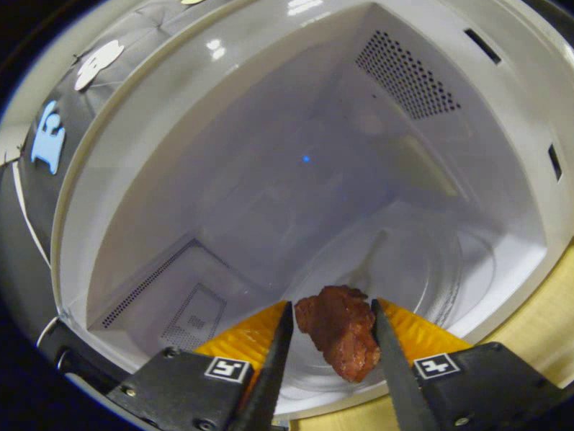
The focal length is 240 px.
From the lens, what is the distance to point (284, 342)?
9.4cm

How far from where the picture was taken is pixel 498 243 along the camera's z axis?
0.358 ft

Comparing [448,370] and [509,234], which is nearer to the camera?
[448,370]

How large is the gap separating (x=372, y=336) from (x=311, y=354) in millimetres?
117

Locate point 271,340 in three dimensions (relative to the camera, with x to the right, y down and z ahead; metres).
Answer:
(-0.009, 0.064, 0.090)

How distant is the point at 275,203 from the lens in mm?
329

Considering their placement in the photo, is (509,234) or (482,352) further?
(509,234)

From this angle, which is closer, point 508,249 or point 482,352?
point 482,352

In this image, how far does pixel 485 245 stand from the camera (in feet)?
0.395

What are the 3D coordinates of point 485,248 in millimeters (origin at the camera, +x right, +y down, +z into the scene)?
(142, 28, 119)

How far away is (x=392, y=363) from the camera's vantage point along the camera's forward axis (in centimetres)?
6.7

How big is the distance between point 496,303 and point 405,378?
10.0cm

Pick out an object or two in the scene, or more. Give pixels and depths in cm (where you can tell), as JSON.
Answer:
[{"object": "reddish-brown food", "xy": [342, 329], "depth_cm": 10.0}, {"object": "glass turntable", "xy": [427, 265]}]

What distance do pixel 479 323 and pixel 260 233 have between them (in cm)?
30.1

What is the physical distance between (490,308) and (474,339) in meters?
0.027

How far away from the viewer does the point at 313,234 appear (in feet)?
1.117

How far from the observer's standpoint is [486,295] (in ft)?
0.328

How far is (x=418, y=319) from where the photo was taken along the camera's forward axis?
0.294 feet
